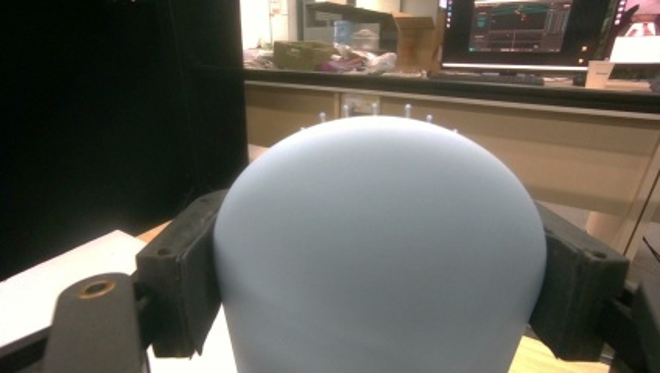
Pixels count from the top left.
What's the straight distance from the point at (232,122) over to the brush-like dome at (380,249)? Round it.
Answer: 1.29 m.
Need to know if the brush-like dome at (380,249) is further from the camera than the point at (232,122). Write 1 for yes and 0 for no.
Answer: 0
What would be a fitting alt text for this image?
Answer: Pale domed object between black gripper jaws
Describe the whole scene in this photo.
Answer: Two black gripper jaws sit on either side of a large, smooth, pale blue-grey object with a rounded top, and a row of small pegs or bristles shows behind it. In the background is a bench with a cardboard box, assorted clutter and a monitor that is switched on. A dark panel fills the left side of the view.
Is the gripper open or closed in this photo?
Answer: The gripper's jaws are apart, with a pale rounded object between them.
